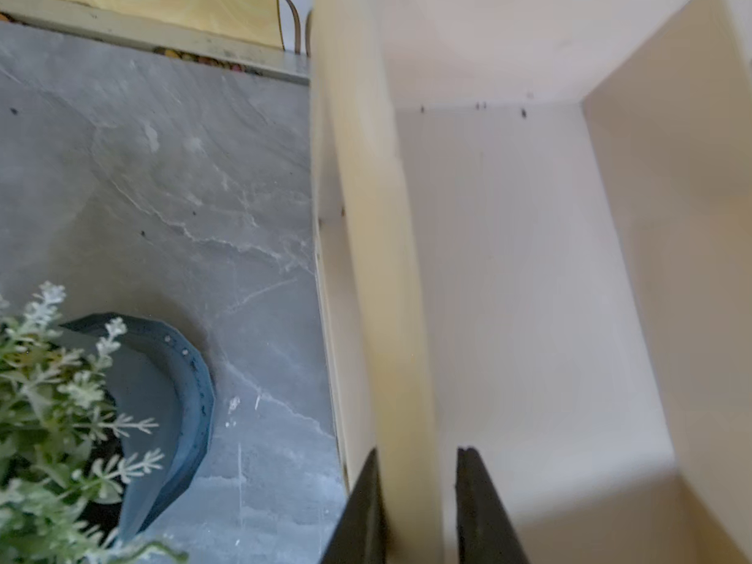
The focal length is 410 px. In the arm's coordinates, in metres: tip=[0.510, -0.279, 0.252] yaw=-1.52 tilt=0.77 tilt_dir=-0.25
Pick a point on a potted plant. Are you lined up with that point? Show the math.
Potted plant: at (8, 392)
Where the gripper would land if it went straight down: (419, 470)
Error right in the picture: about -0.134 m
Error up in the picture: about 0.012 m
Picture right, in the arm's axes = (cos(yaw), sin(yaw)) = (cos(-1.52), sin(-1.52)) = (0.051, -0.999)
Picture up, in the arm's axes = (-sin(yaw), cos(yaw)) = (0.999, 0.051)
Move = error right * picture right + error up * picture up = -0.134 * (0.051, -0.999) + 0.012 * (0.999, 0.051) = (0.005, 0.134) m
Goal = tip + move = (0.510, -0.279) + (0.005, 0.134) = (0.515, -0.145) m
Length of the move = sqrt(0.005^2 + 0.134^2) = 0.134 m
Lined up (within 0.02 m)? 0.134 >= 0.02, so no
